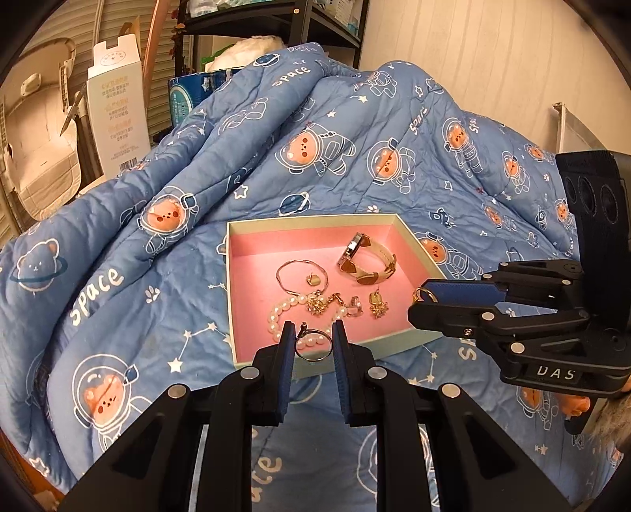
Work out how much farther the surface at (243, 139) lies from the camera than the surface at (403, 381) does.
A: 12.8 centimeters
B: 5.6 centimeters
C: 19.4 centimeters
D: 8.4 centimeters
C
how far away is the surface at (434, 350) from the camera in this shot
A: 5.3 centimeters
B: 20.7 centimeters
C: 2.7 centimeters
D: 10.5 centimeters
B
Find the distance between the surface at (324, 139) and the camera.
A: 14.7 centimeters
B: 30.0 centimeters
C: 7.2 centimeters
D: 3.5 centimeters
B
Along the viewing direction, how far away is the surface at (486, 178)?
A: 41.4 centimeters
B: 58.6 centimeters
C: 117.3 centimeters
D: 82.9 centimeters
A
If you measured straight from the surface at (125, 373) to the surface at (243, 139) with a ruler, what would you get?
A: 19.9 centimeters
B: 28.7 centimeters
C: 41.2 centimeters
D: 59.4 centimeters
B
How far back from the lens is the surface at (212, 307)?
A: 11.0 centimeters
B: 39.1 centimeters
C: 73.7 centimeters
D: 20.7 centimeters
D
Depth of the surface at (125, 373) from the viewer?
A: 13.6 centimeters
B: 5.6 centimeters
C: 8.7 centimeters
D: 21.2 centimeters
A
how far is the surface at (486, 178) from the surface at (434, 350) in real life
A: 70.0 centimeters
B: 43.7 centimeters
B
